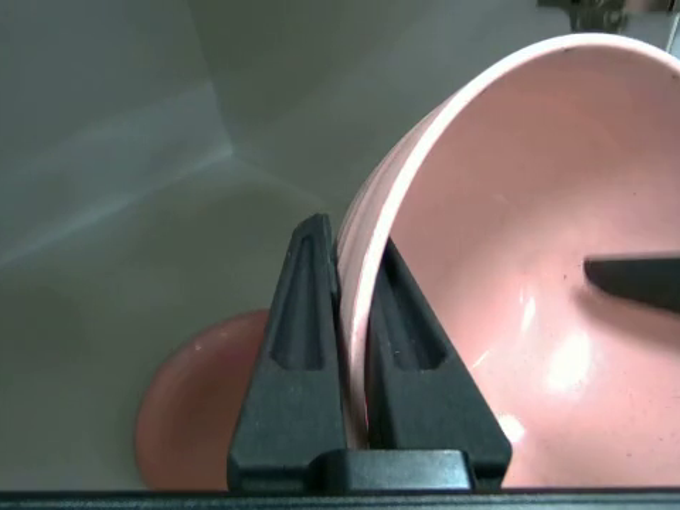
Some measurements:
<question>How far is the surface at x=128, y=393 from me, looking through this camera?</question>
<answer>around 380 millimeters</answer>
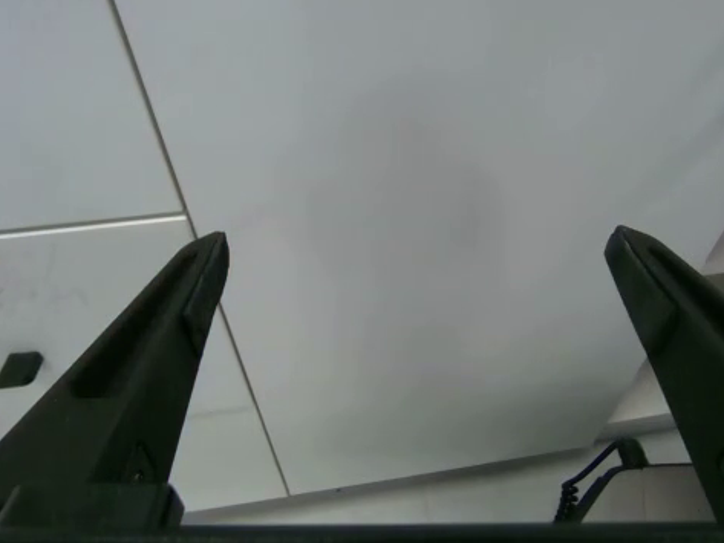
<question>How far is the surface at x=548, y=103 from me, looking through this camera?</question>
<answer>around 278 millimeters</answer>
